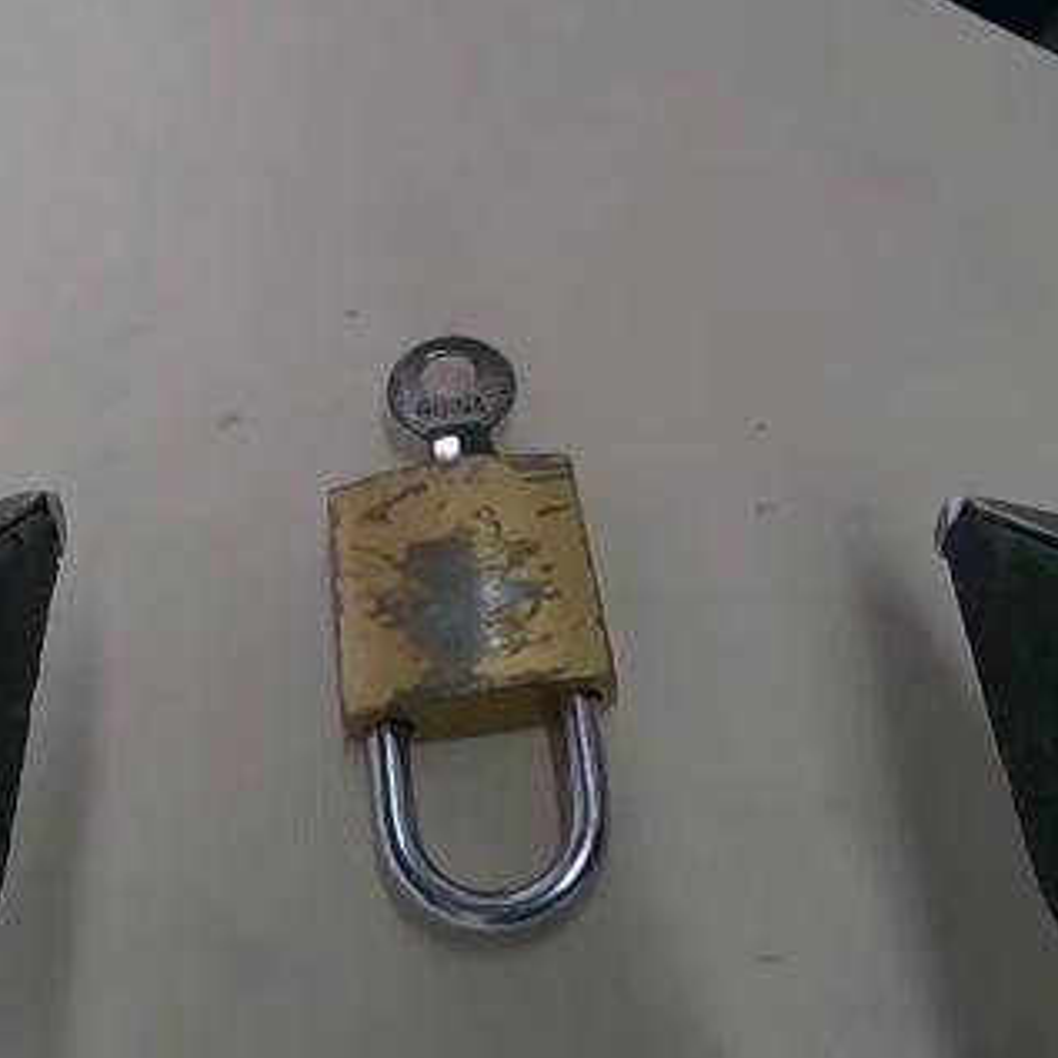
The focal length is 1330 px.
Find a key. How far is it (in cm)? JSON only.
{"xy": [452, 385], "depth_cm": 12.7}
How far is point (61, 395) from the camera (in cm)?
13.6
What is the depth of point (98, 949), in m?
0.10
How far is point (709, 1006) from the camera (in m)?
0.10
